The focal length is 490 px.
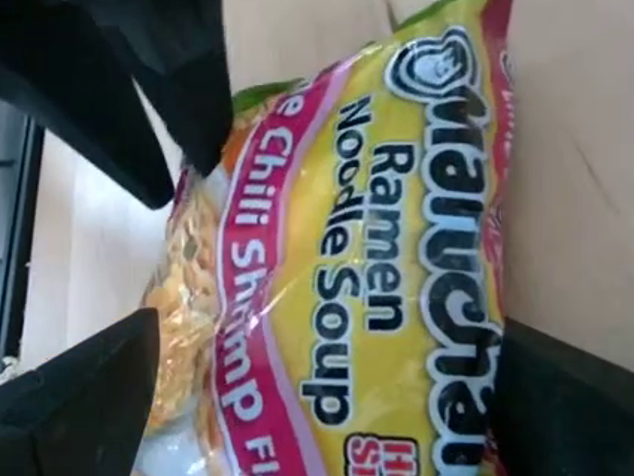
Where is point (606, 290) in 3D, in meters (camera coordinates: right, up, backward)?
(0.058, -0.011, -0.105)

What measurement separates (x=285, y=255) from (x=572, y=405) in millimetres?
53

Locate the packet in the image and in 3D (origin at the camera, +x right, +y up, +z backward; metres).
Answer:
[369,276], at (0.009, -0.007, -0.087)

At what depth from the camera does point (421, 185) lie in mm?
88

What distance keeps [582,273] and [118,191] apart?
0.205 metres

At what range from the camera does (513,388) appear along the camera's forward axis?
0.289ft

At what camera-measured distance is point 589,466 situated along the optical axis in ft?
0.237

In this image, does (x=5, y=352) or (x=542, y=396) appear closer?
(x=542, y=396)

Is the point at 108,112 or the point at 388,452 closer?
the point at 388,452

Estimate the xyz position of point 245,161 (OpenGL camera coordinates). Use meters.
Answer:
(-0.017, 0.017, -0.111)

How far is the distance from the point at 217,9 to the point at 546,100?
0.274ft

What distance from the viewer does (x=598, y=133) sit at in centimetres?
11.5

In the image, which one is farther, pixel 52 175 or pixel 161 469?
pixel 52 175

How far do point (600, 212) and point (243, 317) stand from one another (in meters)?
0.078

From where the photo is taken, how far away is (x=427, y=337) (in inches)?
3.24

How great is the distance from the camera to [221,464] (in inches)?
3.62

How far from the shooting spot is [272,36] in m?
0.201

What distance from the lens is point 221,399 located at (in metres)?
0.093
